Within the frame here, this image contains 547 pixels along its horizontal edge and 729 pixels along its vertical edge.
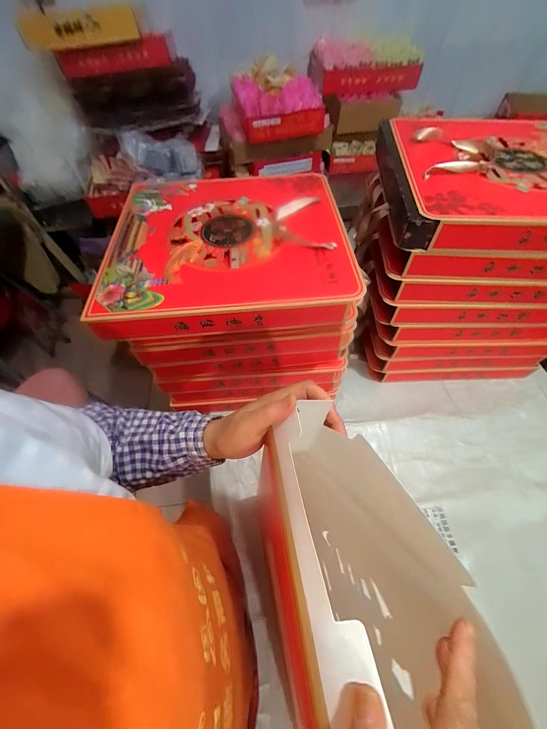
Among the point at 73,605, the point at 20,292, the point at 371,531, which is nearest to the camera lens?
the point at 73,605

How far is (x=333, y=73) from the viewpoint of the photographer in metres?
1.159

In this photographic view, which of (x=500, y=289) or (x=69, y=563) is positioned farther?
(x=500, y=289)

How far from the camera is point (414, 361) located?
0.742m

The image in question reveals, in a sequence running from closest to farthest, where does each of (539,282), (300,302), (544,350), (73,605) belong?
(73,605), (300,302), (539,282), (544,350)

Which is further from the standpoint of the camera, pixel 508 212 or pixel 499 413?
pixel 499 413

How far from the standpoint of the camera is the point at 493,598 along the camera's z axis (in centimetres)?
54.4

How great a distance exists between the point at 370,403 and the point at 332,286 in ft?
1.441

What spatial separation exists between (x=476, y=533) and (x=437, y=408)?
11.54 inches

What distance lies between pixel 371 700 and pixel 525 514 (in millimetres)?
695

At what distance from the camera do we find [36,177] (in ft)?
4.318

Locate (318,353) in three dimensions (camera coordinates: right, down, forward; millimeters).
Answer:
(100, -23, 615)

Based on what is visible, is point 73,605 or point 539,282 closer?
point 73,605

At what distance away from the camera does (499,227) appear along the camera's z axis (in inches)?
18.38

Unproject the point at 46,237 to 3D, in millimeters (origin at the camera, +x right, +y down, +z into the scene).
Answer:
(-1126, -629, 1379)

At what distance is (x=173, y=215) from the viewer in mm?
594

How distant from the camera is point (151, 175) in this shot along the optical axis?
1.031 metres

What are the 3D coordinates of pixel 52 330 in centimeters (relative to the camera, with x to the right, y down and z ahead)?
(-121.1, -18.3, 152.2)

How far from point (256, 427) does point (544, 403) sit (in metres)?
0.907

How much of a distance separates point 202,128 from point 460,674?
5.609ft

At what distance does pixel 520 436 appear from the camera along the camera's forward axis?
0.721 metres

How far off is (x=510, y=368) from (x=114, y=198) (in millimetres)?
1423

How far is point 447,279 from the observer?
557mm
